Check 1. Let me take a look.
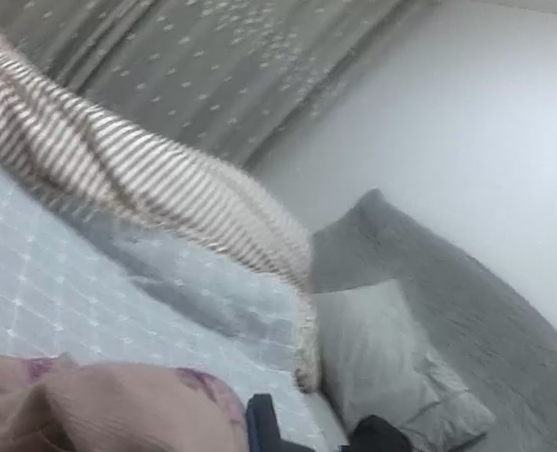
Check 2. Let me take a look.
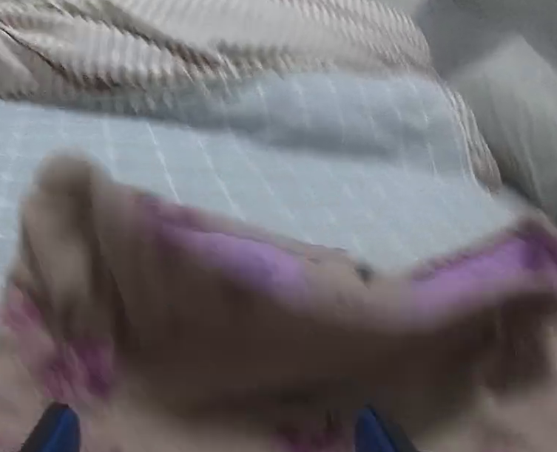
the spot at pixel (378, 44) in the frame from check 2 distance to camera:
37 inches.
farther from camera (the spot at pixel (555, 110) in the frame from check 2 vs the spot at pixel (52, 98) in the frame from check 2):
The spot at pixel (555, 110) in the frame from check 2.
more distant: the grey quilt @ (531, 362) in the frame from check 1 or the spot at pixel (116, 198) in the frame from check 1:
The grey quilt @ (531, 362) in the frame from check 1.
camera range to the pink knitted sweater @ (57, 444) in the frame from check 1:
3 inches.
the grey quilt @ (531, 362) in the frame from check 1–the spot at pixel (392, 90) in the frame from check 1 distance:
68 inches.
